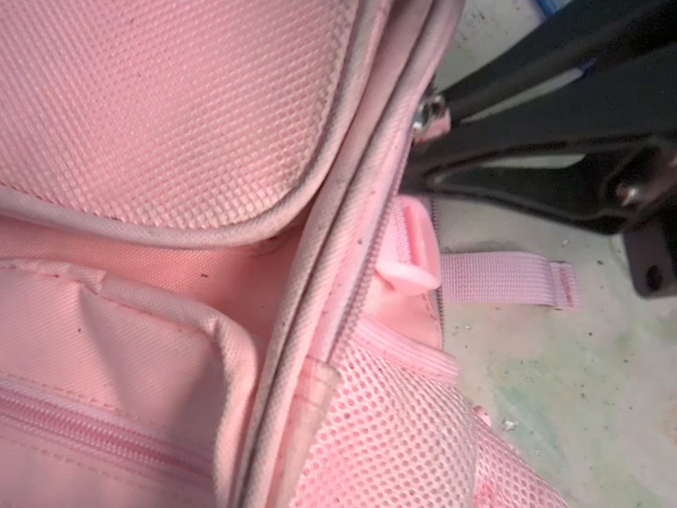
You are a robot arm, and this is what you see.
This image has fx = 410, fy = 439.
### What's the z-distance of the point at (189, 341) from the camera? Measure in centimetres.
The camera is 9.7 cm from the point at (189, 341).

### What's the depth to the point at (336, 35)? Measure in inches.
4.2 in or so.

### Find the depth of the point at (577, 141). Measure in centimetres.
Somewhere near 11.7 cm.

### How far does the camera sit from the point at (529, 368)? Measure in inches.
Around 9.9 in.

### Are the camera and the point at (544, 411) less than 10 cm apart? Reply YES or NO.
NO

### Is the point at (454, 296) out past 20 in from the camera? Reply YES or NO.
NO

